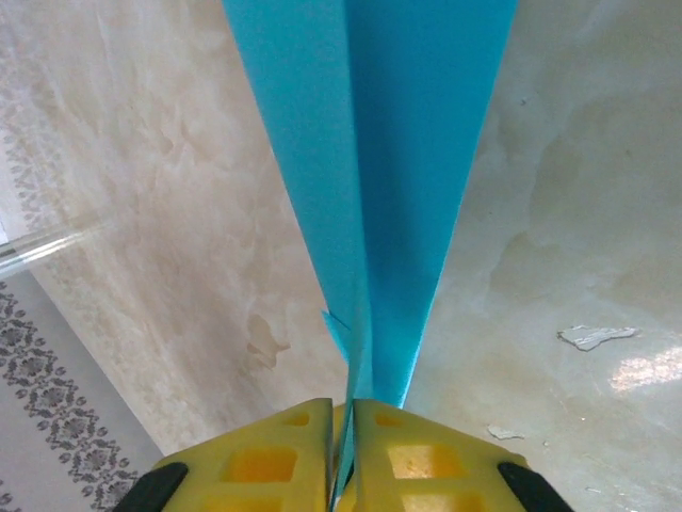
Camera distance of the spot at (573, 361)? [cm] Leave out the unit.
10.9
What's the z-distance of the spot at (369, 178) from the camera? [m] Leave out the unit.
0.122
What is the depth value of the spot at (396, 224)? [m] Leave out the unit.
0.123
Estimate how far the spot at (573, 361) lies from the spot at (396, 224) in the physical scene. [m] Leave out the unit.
0.060
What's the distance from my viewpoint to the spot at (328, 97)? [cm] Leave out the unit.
11.8
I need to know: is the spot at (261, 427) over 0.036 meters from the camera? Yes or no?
Yes.
